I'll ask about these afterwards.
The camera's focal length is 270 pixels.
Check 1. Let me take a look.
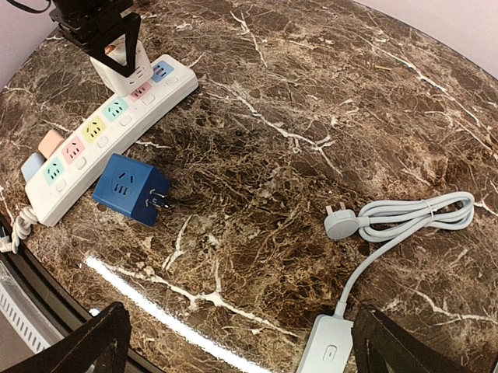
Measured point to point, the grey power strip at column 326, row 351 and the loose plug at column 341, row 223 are 0.13 metres apart.
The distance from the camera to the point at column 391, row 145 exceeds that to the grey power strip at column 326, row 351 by 0.10 metres.
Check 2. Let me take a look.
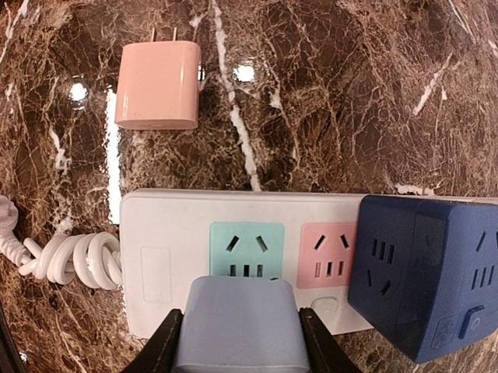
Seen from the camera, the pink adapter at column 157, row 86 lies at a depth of 0.12 metres.
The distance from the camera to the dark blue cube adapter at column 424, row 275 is 0.07 metres.
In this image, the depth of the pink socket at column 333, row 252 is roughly 0.12 metres.
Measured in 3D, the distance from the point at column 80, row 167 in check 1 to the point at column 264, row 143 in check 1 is 0.24 metres.
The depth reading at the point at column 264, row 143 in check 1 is 0.33 metres.
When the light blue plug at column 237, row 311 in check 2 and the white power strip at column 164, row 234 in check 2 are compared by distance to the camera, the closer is the light blue plug.
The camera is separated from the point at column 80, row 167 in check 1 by 0.31 metres.
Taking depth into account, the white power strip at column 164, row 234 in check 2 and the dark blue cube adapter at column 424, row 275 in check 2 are 0.11 metres apart.
